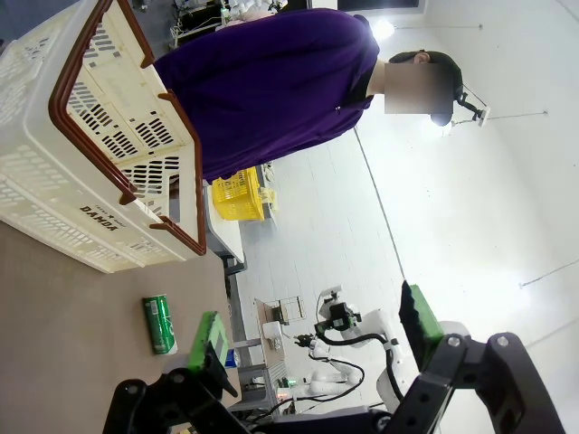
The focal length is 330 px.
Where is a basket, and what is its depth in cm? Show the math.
Position in the image: (236, 194)
Edges: (214, 201), (258, 193)
Apparent span = √((258 − 214)² + (201 − 193)²) = 45 px
Actual span ≈ 20.5 cm
Distance = focal length × actual span / apparent span = 330 × 20.5 / 45 = 150.3 cm
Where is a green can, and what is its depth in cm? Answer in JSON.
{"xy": [157, 312], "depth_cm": 64.9}
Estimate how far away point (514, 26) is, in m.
3.538
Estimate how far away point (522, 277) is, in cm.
383.1
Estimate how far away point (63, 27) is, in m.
0.246
